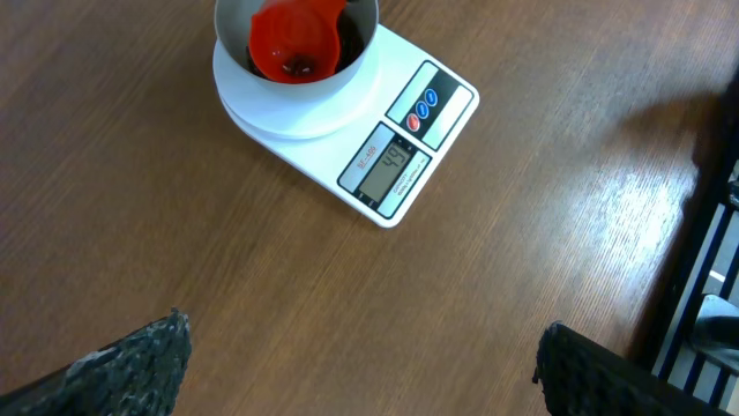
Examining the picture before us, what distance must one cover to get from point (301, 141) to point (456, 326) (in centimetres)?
20.1

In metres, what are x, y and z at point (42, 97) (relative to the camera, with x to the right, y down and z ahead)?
(-0.309, -0.105, 0.349)

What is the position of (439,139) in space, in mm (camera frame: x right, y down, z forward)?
(61, -61, 329)

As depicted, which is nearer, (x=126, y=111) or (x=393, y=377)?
(x=393, y=377)

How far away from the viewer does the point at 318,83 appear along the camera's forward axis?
0.265 meters

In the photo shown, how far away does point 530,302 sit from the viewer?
31.6cm

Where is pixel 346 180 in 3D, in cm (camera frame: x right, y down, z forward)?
(-1.9, -2.3, 31.3)

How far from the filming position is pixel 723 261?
12.22 inches

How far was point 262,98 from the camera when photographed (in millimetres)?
306

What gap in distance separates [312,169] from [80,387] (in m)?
0.259

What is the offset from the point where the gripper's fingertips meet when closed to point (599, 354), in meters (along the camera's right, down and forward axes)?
(0.048, -0.004, -0.019)

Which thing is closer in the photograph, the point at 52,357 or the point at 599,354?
the point at 599,354

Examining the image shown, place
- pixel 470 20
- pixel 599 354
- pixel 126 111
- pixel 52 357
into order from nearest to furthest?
pixel 599 354 < pixel 52 357 < pixel 126 111 < pixel 470 20

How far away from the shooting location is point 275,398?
11.66 inches

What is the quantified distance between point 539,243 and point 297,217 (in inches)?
8.39

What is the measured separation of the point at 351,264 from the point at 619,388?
0.258 metres

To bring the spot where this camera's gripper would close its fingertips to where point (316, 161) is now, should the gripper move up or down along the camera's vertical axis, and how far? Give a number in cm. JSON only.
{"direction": "up", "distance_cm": 7.3}

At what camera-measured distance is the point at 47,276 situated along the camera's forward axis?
1.029 ft

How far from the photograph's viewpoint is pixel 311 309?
311mm

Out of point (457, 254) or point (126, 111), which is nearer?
point (457, 254)

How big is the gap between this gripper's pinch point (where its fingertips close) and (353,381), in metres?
0.230

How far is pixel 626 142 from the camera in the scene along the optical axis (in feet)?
1.144

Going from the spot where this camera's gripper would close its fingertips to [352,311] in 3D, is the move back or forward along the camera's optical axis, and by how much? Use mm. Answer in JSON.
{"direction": "forward", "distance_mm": 216}

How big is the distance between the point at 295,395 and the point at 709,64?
49.8 cm

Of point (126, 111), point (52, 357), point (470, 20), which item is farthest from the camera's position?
point (470, 20)

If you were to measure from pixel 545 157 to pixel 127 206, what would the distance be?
0.378 metres

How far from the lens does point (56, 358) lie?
30.0 centimetres
